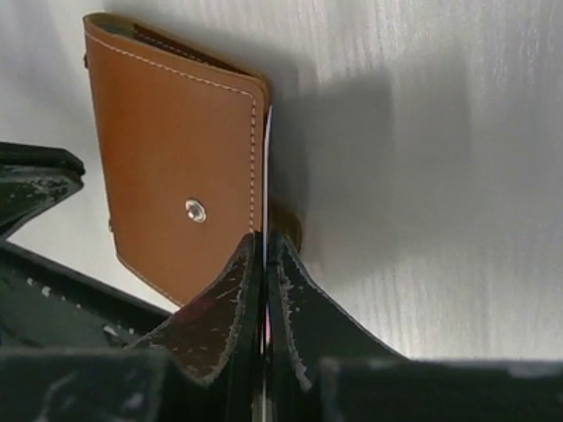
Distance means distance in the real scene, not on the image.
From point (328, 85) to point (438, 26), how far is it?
35 millimetres

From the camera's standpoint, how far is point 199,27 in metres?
0.164

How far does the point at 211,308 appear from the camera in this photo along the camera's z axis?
9.4 centimetres

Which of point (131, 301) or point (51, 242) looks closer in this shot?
point (131, 301)

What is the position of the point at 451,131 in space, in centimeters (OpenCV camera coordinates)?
(4.0, -1.9, 12.9)

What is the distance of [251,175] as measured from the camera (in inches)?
6.22

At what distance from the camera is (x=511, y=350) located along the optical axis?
0.149m

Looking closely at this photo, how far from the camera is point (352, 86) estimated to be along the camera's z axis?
0.141 metres

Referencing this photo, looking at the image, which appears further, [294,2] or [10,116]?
[10,116]

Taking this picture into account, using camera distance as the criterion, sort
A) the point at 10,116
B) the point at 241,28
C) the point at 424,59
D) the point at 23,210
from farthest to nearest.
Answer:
the point at 10,116, the point at 23,210, the point at 241,28, the point at 424,59

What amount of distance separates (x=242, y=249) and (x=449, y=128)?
5.6cm

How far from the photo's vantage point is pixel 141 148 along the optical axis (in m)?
0.184

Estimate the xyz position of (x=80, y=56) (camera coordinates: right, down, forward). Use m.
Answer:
(-0.078, -0.060, 0.209)

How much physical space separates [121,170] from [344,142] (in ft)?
0.294

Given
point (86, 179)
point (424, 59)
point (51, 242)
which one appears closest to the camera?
point (424, 59)

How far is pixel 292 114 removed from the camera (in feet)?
0.516

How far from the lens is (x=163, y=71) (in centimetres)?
15.9

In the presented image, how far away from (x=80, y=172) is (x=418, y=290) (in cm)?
13.5

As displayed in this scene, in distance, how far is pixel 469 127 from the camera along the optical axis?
0.126 m

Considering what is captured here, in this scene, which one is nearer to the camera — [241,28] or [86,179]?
[241,28]

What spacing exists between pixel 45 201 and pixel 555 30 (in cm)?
18.4

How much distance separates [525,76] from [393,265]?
0.220 feet

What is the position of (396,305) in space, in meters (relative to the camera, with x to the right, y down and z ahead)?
(0.034, 0.028, 0.168)
